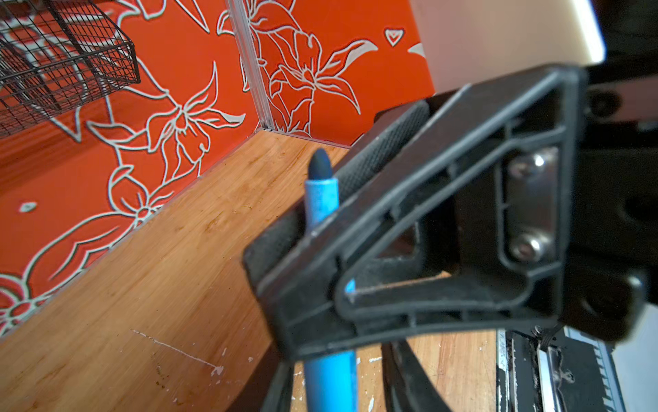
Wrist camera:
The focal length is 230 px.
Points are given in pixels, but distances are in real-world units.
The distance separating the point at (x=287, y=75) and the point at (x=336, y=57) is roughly 179 mm.
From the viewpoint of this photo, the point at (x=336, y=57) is 612 mm away.
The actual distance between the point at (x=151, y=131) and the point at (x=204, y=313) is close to 411 mm.
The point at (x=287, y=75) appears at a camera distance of 709 mm.
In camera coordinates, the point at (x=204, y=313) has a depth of 382 mm.
